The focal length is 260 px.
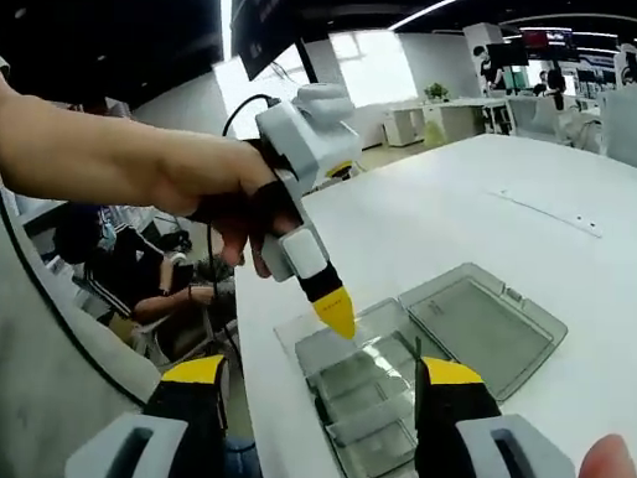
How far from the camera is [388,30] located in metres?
3.85

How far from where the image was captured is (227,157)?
0.16 metres

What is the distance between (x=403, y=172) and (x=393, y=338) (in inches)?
24.75

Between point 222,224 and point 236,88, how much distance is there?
4.47 meters

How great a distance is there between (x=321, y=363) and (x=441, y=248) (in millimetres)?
263

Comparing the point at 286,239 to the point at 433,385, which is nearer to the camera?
the point at 433,385

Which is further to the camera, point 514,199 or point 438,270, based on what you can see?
point 514,199

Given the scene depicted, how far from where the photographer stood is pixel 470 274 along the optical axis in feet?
0.94

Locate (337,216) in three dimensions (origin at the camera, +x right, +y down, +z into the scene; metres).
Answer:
(0.047, -0.056, 0.633)

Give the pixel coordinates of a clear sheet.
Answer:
[382, 354]

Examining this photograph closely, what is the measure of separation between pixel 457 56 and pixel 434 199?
608.7 centimetres

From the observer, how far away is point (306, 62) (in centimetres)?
87.4

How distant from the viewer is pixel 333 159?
0.591 feet

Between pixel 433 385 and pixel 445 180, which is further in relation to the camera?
pixel 445 180

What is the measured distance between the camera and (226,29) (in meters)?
2.37

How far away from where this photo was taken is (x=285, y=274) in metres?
0.19

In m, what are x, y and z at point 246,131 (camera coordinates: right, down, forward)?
(-1.185, -1.775, 3.951)

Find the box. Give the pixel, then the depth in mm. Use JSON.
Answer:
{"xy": [478, 327], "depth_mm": 224}

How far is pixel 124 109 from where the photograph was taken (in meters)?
2.15

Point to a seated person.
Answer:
[138, 284]
